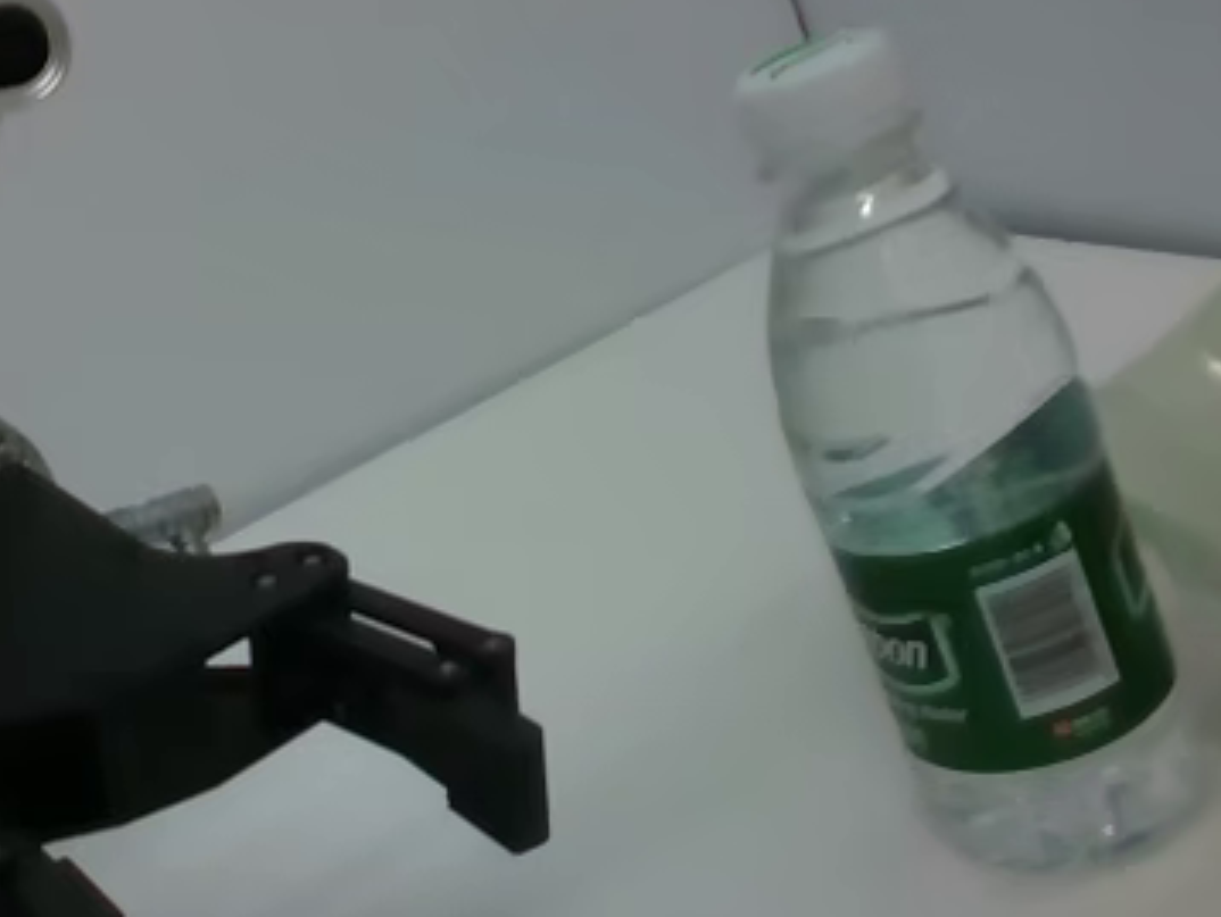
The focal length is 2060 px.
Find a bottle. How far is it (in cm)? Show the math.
Location: (980, 540)
Opposite edges: (806, 49), (1096, 862)
Apparent span = √((1096 - 806)² + (862 - 49)²) = 863 px
Physical span ≈ 17.9 cm
Depth = focal length × physical span / apparent span = 2060 × 17.9 / 863 = 42.7 cm
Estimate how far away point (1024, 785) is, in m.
0.421
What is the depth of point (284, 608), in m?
0.352
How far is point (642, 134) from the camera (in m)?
0.903
